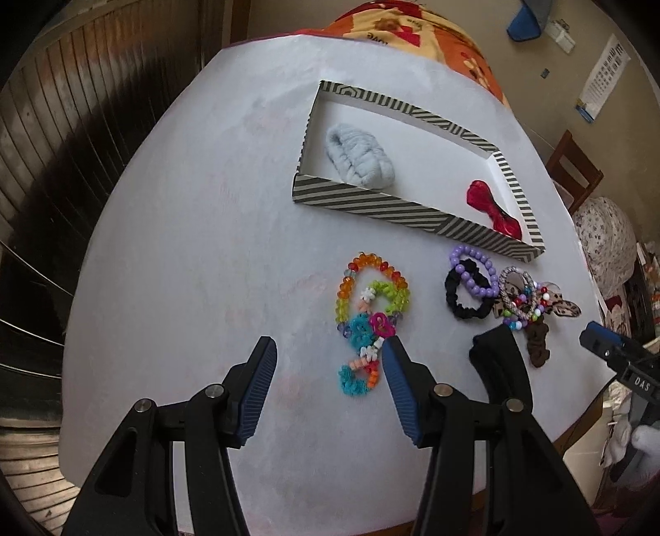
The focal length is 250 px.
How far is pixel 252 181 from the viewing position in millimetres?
227

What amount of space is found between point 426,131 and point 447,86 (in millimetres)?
195

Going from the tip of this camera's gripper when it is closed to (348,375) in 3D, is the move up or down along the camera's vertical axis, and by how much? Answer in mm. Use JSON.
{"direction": "down", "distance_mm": 36}

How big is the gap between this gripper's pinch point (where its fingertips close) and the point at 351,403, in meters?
0.072

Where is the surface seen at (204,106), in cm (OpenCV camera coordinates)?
(-17.5, -23.7, 26.4)

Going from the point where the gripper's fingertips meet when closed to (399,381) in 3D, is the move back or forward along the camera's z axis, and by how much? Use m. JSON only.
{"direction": "back", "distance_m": 0.042}

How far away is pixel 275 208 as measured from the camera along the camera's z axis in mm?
220

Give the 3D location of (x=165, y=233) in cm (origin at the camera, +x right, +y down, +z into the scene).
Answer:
(-14.4, -3.8, 18.6)

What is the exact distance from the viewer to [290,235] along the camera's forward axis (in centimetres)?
21.2

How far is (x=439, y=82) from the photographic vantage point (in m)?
0.380

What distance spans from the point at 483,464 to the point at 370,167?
315mm

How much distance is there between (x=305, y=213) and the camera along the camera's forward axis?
0.737ft

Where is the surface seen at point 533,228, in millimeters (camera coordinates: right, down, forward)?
(294, -70, 273)

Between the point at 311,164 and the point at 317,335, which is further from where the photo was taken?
the point at 311,164

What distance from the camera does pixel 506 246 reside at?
0.821ft

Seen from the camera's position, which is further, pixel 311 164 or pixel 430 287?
pixel 311 164

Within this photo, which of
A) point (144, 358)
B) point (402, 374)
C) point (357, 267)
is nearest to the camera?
point (402, 374)

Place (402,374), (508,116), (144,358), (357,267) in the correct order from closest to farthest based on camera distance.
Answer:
1. (402,374)
2. (144,358)
3. (357,267)
4. (508,116)

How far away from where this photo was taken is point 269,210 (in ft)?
0.713

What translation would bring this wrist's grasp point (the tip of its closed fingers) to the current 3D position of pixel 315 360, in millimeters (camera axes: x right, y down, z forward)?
(-10, 26, 46)

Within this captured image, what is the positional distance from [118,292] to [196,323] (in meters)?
0.080

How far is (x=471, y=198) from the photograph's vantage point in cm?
28.7

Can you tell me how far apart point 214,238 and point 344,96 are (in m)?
0.292

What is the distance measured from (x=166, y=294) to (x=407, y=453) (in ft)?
0.749

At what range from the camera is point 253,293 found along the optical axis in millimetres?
185

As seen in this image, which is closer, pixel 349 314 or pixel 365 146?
pixel 349 314

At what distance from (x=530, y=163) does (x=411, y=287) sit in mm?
568
